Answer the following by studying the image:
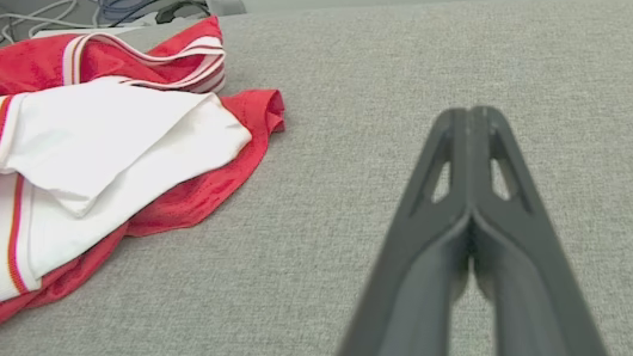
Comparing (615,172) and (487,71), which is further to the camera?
(487,71)

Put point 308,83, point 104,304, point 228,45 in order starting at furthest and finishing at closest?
point 228,45 → point 308,83 → point 104,304

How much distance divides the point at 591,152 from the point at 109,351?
24.4 cm

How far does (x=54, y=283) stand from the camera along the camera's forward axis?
31.6cm

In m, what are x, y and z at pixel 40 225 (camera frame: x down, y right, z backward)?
(0.020, -0.128, -0.314)

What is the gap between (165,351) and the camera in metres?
0.279

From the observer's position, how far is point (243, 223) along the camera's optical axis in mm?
316

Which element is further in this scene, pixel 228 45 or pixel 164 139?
pixel 228 45

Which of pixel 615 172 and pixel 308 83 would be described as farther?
pixel 308 83

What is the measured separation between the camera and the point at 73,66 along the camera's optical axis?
14.29 inches

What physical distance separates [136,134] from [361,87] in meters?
0.132

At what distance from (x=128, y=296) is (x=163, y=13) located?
103.3 centimetres

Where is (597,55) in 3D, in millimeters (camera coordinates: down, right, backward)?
(-76, 178, -340)

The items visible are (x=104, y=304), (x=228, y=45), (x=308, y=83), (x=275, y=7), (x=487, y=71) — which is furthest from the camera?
(x=275, y=7)

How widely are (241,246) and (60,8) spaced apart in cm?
135.4

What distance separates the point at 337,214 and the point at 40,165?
142 millimetres

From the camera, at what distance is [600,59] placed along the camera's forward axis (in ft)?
1.108

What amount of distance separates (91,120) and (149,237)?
6.6 centimetres

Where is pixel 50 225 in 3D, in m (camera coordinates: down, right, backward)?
(0.020, -0.123, -0.314)

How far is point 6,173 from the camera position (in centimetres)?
31.0

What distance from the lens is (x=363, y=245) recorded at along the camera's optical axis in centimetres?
28.6

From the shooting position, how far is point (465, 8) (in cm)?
43.3

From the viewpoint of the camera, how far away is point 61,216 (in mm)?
316
